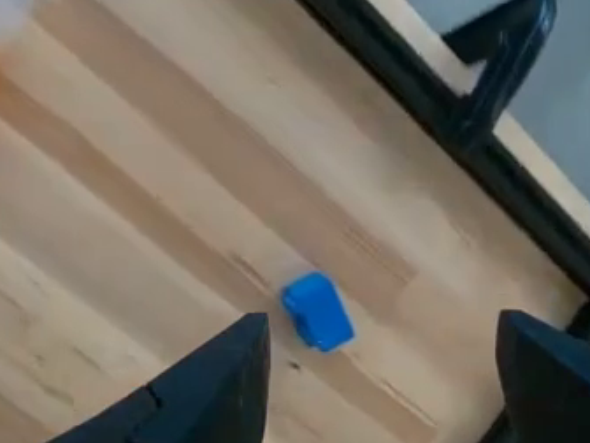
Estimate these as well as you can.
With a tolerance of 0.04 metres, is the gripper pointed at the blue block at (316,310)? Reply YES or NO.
NO
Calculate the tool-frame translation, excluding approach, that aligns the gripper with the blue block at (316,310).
left by 0.018 metres and down by 0.075 metres
